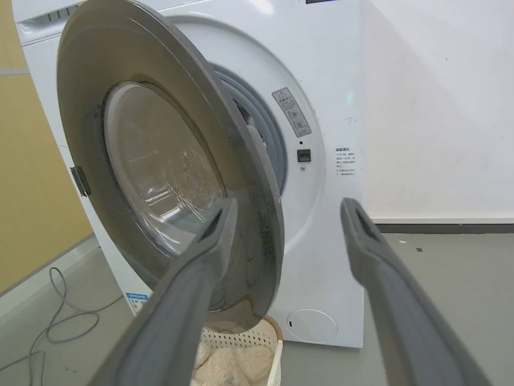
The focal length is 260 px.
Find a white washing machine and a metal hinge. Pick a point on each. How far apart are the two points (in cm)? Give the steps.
White washing machine: at (279, 46), depth ≈ 37.8 cm
Metal hinge: at (77, 170), depth ≈ 50.8 cm
Offset across the image ≈ 43.6 cm
Depth offset = 50.8 - 37.8 = 13.0 cm
Total distance = √(offset across the image² + depth offset²) = √(43.6² + 13.0²) = 45.5 cm
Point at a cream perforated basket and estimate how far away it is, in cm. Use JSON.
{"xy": [265, 335], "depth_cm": 57.4}
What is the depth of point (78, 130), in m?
0.48
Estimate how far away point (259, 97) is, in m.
0.43
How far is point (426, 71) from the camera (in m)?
0.79
